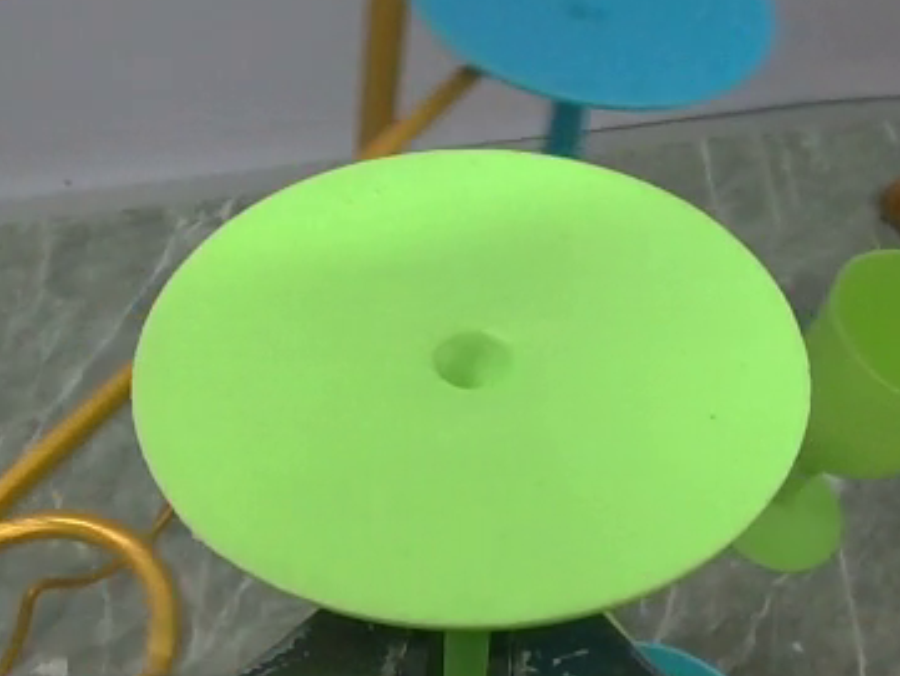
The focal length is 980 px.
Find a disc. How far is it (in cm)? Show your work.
Position in the image: (457, 387)
Opposite edges: (133, 389), (806, 389)
Size in the image = 806 - 133 = 673 px
True size ~ 7.0 cm
Depth = focal length * true size / size in the image = 980 * 7.0 / 673 = 10.2 cm
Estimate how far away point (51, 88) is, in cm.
53.0
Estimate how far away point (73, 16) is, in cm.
49.9
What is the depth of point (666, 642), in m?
0.482
